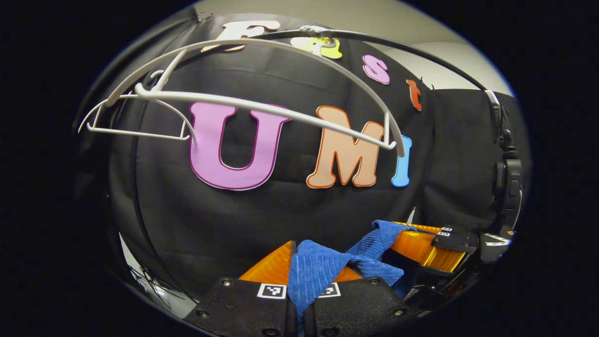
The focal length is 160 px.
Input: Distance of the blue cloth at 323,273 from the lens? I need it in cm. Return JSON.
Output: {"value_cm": 7.7}
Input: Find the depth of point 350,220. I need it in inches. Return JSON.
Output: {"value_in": 23.2}
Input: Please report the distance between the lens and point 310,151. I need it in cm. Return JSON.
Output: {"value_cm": 49.3}
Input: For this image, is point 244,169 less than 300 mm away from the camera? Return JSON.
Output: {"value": false}
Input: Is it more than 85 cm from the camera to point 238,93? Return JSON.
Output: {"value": false}
